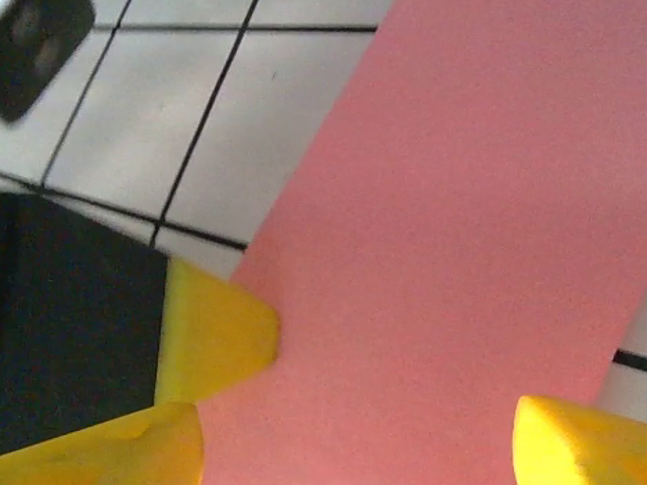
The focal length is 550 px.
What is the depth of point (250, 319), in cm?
14.0
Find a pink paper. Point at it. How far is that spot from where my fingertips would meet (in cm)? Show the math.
Where the fingertips would meet: pixel (353, 429), depth ≈ 9.3 cm
Pink paper: pixel (455, 257), depth ≈ 17.3 cm
Ahead = object depth − fingertip depth = 17.3 − 9.3 = 8.0 cm
Right of the fingertips ≈ 3.4 cm
Down from the fingertips ≈ -2.5 cm
Straight-line distance = √(ahead² + right² + down²) = √(8.0² + 3.4² + (-2.5)²) = 9.0 cm
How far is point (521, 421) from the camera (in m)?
0.088
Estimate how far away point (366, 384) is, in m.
0.170
